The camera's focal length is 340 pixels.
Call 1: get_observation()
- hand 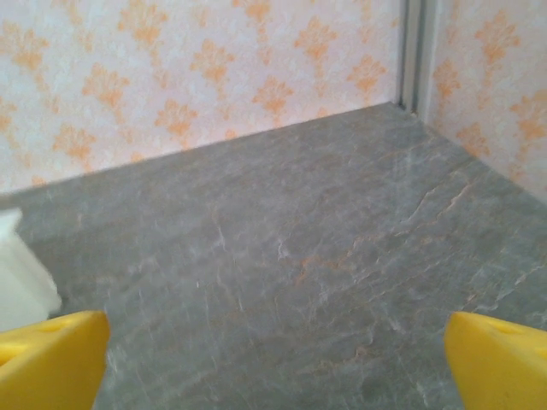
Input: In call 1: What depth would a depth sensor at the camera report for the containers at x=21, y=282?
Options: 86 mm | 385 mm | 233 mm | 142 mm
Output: 233 mm
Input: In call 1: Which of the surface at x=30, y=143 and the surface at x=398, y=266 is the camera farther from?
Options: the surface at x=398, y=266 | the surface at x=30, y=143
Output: the surface at x=30, y=143
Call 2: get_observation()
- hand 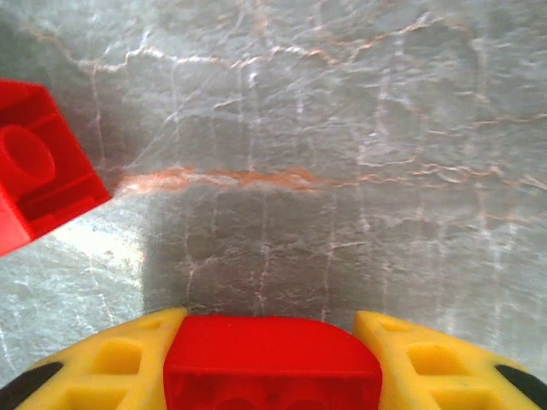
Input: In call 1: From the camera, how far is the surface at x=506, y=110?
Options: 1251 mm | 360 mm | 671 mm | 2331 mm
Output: 360 mm
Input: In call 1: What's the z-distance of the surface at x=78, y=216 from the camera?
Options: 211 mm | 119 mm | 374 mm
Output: 374 mm
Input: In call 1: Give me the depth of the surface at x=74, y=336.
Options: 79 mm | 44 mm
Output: 79 mm
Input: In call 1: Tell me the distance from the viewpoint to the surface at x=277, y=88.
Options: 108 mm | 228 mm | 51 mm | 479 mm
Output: 479 mm
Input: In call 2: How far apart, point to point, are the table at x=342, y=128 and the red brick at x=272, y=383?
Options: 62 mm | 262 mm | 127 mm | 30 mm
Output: 62 mm
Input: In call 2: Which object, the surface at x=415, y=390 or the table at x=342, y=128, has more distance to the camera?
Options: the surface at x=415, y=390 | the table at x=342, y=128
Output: the table at x=342, y=128
